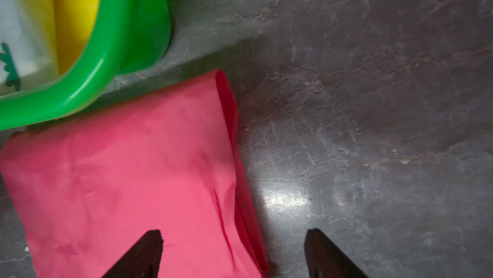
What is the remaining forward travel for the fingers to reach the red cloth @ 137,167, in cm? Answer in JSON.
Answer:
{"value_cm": 6.3}
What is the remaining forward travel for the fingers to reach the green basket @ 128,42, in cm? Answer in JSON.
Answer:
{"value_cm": 3.4}
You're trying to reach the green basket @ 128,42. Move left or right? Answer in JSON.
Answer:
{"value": "left"}
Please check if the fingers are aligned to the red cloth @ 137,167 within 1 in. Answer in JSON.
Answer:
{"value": false}
